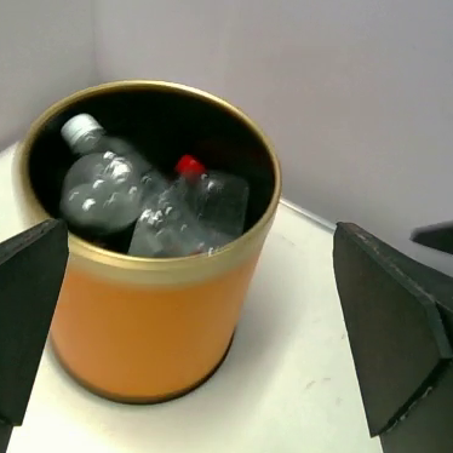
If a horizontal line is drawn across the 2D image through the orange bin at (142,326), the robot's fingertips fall above it.
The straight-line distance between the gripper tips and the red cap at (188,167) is 37.2 centimeters.
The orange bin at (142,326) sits 27.9 centimeters from the gripper's fingertips.
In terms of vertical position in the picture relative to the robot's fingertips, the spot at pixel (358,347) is further down.
